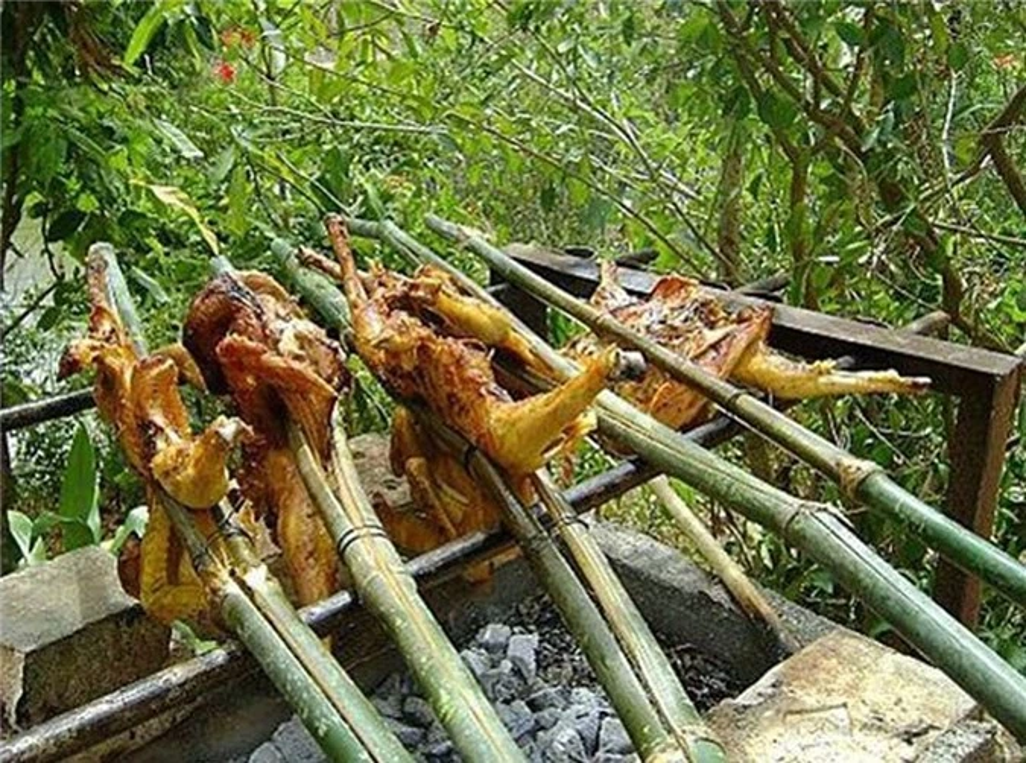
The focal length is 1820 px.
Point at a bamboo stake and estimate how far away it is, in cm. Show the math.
Pixel: (395, 588)
Opposite edges: (222, 260), (487, 757)
Size in pixels = sqrt((487 - 222)^2 + (757 - 260)^2) = 563 px
Actual size ≈ 48.7 cm
Depth = focal length * actual size / size in pixels = 1820 * 48.7 / 563 = 157.4 cm
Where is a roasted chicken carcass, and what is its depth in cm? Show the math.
Pixel: (155, 447)
Opposite edges: (98, 253), (201, 623)
Size in pixels = sqrt((201 - 98)^2 + (623 - 253)^2) = 384 px
Actual size ≈ 37.2 cm
Depth = focal length * actual size / size in pixels = 1820 * 37.2 / 384 = 176.3 cm
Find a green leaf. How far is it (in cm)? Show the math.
Pixel: (81, 494)
Opposite edges: (79, 547), (81, 424)
Size in pixels = sqrt((81 - 79)^2 + (547 - 424)^2) = 123 px
Actual size ≈ 18.5 cm
Depth = focal length * actual size / size in pixels = 1820 * 18.5 / 123 = 273.7 cm
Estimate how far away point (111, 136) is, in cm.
285.1
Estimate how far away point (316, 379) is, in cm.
176.0
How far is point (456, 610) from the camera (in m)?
2.674
